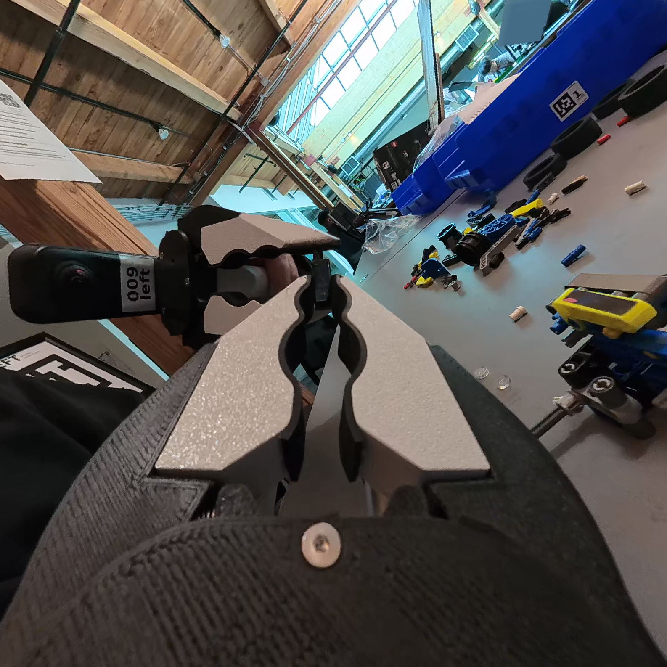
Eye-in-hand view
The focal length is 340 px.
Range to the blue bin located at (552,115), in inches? 17.9 inches
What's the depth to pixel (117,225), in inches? 35.4 inches
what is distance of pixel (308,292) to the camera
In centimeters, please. 12.2 centimeters
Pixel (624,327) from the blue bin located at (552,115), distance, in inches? 19.9 inches
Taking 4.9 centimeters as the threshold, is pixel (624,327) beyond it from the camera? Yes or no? yes
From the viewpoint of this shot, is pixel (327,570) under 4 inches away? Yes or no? yes
